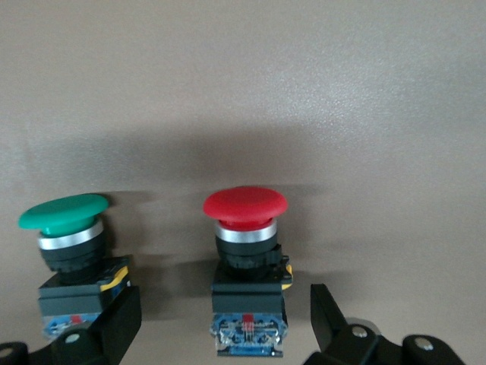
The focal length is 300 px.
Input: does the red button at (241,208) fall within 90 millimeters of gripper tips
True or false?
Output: true
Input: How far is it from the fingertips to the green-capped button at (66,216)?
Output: about 0.090 meters
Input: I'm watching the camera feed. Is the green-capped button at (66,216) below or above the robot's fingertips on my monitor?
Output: above
